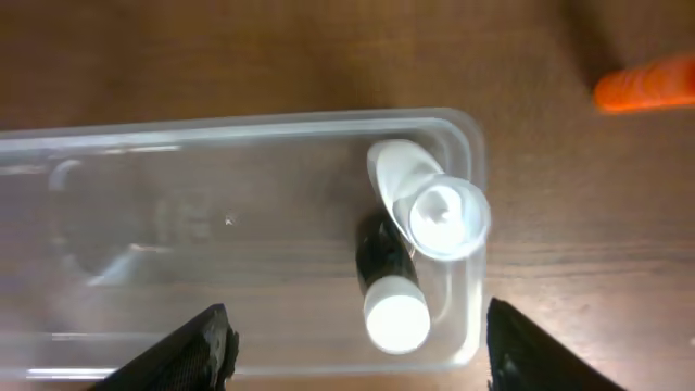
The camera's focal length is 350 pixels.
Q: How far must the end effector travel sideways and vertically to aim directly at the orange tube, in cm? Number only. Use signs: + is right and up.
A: +18, +4
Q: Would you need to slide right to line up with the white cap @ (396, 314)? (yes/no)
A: Yes
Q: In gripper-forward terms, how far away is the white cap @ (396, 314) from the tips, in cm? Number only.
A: 5
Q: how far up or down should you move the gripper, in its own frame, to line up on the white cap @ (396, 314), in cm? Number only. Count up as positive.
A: -5
